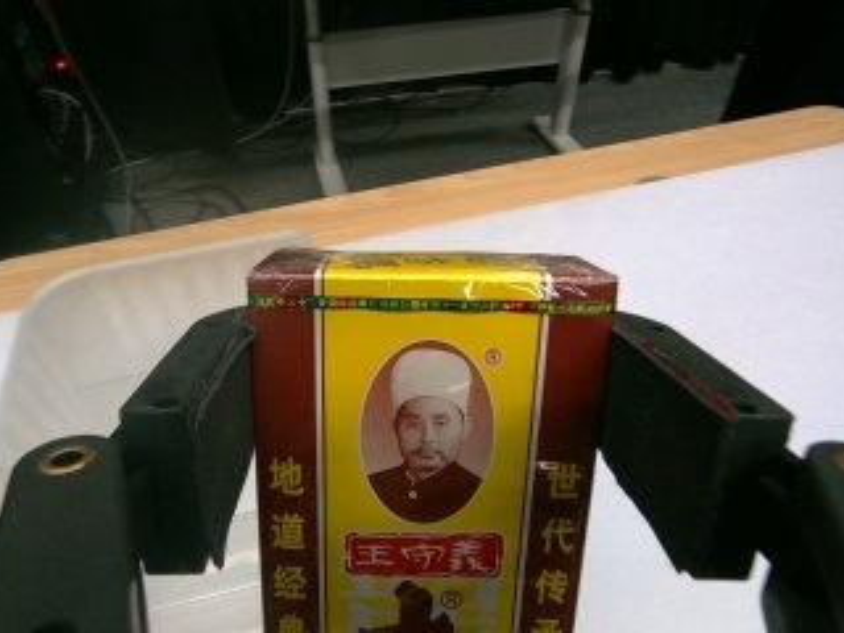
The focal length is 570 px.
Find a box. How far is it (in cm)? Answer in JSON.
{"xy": [428, 360], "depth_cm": 8.8}
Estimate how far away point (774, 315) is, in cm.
33.7
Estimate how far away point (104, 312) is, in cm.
26.6
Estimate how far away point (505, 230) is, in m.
0.410
